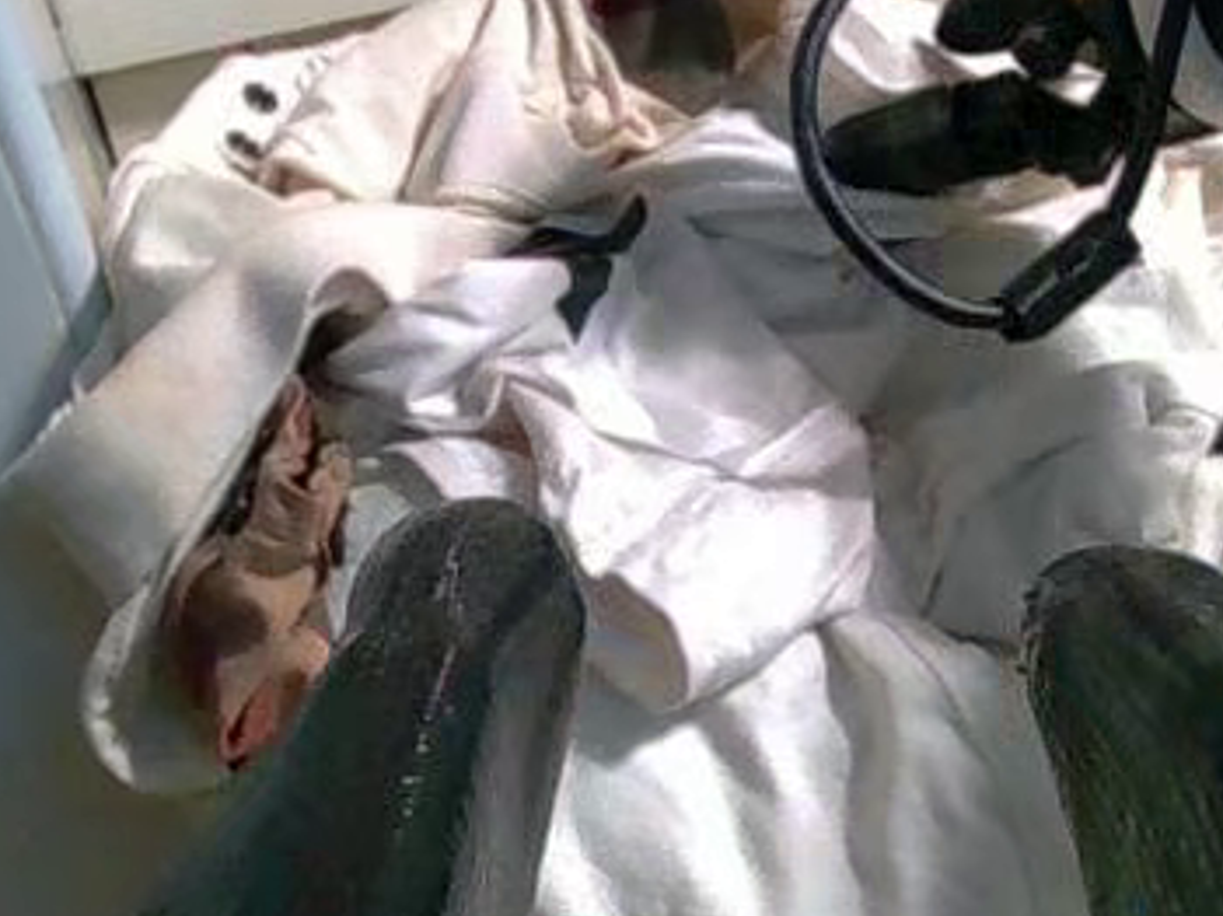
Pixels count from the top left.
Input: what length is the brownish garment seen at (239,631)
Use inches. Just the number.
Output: 2.5
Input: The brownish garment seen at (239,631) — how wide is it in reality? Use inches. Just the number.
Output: 1.1
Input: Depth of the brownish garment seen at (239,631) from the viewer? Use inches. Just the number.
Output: 11.9
